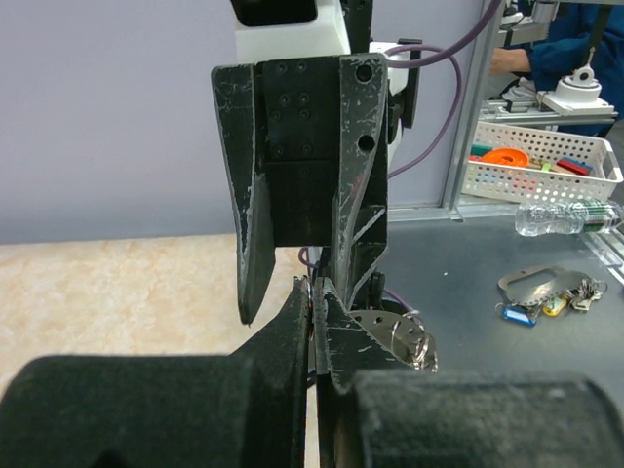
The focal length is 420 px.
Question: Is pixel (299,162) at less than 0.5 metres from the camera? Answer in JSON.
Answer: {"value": true}

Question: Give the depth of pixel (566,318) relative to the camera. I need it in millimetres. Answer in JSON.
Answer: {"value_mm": 623}

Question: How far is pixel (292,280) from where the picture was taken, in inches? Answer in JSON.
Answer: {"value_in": 27.5}

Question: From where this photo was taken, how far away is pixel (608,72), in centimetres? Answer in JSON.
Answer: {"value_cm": 131.6}

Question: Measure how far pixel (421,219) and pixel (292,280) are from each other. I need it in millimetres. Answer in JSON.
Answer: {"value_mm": 303}

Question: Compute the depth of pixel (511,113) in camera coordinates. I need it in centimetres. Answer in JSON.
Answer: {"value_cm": 121.4}

